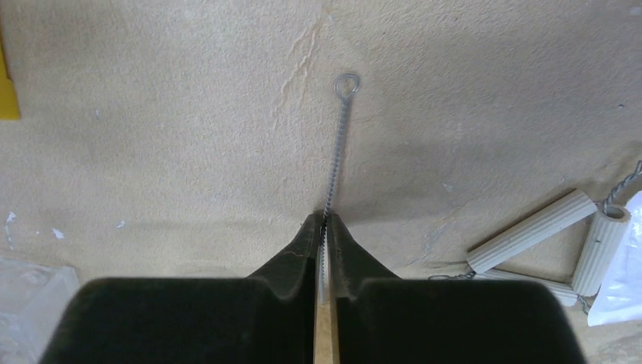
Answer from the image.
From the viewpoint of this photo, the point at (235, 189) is 6 in away.
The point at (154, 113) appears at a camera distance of 5 in.
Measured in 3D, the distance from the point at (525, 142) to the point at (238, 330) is 5 in.
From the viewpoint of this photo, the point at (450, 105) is 5 in away.
